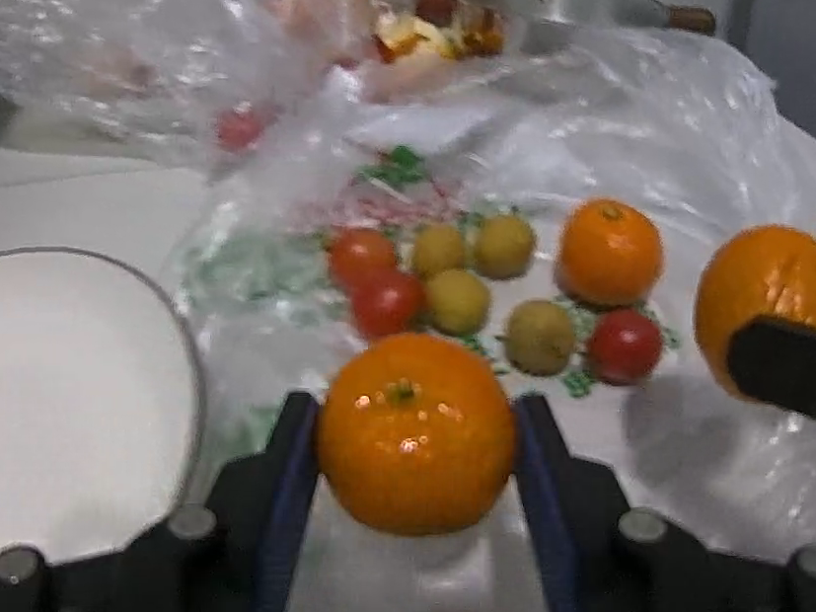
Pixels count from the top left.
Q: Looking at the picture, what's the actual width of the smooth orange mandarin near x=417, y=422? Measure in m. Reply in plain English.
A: The real-world width of the smooth orange mandarin near x=417, y=422 is close to 0.037 m.
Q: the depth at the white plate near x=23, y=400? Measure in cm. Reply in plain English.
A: The white plate near x=23, y=400 sits 18.6 cm from the camera.
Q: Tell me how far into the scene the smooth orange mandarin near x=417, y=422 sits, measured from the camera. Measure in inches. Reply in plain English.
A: The camera is separated from the smooth orange mandarin near x=417, y=422 by 4.1 in.
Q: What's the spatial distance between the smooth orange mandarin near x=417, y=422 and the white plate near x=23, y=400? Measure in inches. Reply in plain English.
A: A straight line from the smooth orange mandarin near x=417, y=422 to the white plate near x=23, y=400 would be 6.6 in long.
